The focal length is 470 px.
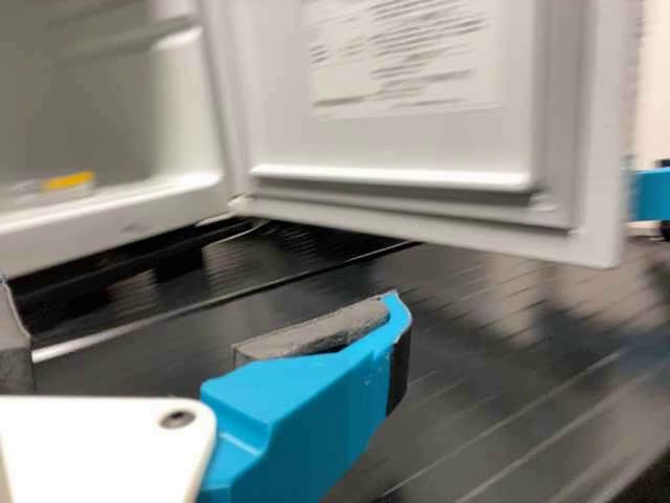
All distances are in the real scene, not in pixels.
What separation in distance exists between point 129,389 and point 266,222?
0.277 meters

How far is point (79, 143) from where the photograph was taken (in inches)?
23.50

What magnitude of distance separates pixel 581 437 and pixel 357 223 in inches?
8.11

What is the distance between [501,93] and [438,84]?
0.041m

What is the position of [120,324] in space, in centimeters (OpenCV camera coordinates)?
(-15.0, 5.5, 33.9)

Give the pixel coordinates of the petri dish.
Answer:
[68,181]

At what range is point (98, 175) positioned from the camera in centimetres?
58.1

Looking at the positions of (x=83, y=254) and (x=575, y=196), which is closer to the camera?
(x=575, y=196)

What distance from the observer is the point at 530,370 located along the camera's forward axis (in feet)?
0.751

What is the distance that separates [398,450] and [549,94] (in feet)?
0.596

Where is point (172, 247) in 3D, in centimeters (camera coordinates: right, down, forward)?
(-14.5, 0.0, 43.1)

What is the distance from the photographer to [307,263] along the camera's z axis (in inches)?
16.20

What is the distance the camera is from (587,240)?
24.1 cm

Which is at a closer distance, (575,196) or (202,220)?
(575,196)

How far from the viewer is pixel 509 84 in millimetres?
246

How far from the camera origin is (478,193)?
0.909ft

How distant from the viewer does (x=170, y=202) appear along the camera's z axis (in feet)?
1.385

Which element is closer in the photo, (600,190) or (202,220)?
(600,190)
